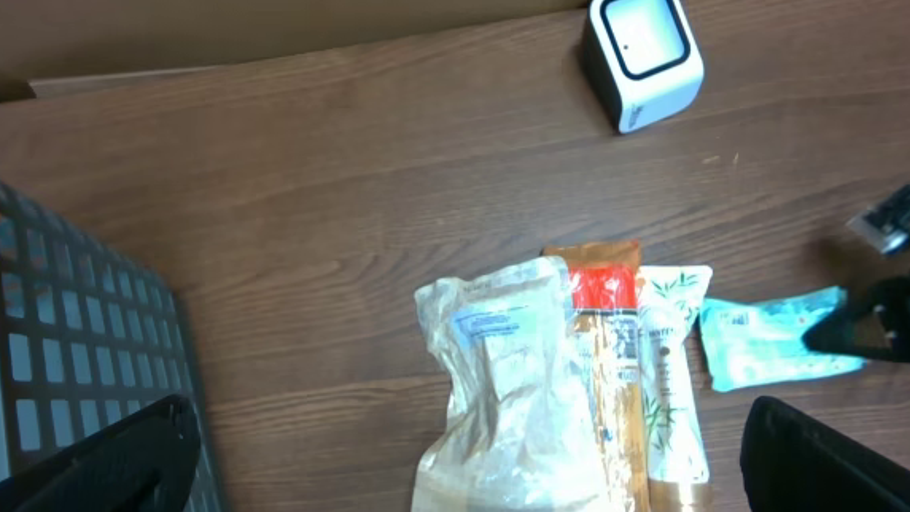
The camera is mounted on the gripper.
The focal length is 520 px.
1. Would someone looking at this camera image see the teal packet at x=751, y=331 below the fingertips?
No.
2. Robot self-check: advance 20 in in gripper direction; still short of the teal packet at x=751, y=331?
No
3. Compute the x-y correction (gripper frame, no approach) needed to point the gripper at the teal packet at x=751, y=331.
Go 10.2 in to the right and 7.9 in down.
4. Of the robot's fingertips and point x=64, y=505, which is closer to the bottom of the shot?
Point x=64, y=505 is nearer the bottom of the shot than the robot's fingertips.
